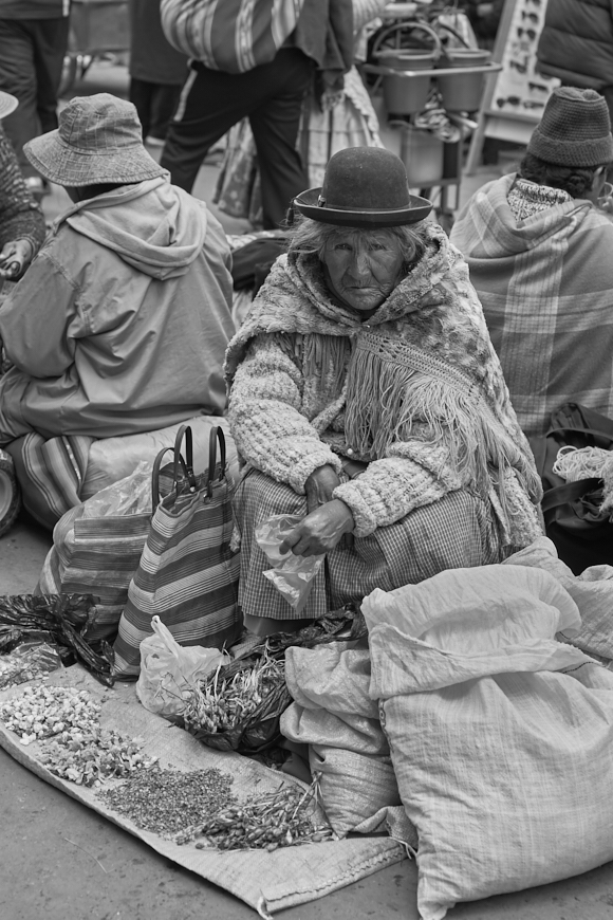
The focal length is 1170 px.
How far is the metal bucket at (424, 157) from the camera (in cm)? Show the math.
Endpoints: (420, 129), (420, 188)
Actual size ≈ 33.0 cm
Apparent size = 188 - 129 = 59 px
Distance from the camera = focal length × actual size / apparent size = 1170 × 33.0 / 59 = 654.4 cm
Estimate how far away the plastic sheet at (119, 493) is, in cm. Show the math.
Endpoints: (83, 504), (151, 504)
Actual size ≈ 19.6 cm
Apparent size = 151 - 83 = 68 px
Distance from the camera = focal length × actual size / apparent size = 1170 × 19.6 / 68 = 337.2 cm
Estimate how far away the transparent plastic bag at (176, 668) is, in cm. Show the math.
Endpoints: (199, 646), (161, 717)
Actual size ≈ 20.0 cm
Apparent size = √((199 - 161)² + (717 - 646)²) = 81 px
Distance from the camera = focal length × actual size / apparent size = 1170 × 20.0 / 81 = 288.9 cm
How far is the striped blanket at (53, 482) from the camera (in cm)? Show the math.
Endpoints: (51, 437), (51, 531)
Actual size ≈ 29.6 cm
Apparent size = 531 - 437 = 94 px
Distance from the camera = focal length × actual size / apparent size = 1170 × 29.6 / 94 = 368.4 cm
